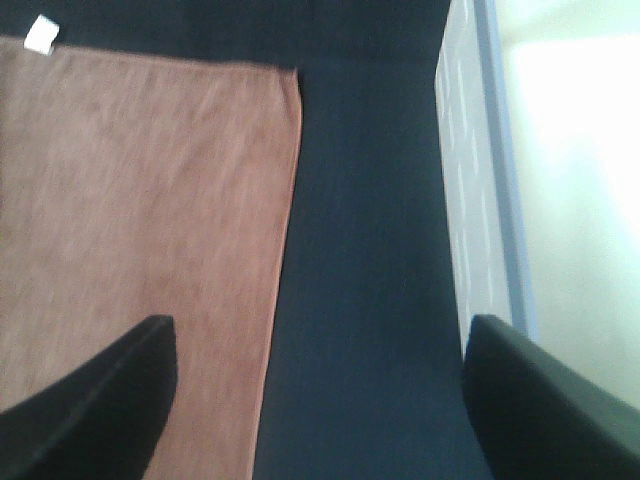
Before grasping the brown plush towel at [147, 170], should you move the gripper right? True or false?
False
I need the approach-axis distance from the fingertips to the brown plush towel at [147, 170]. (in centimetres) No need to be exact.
Around 26 cm
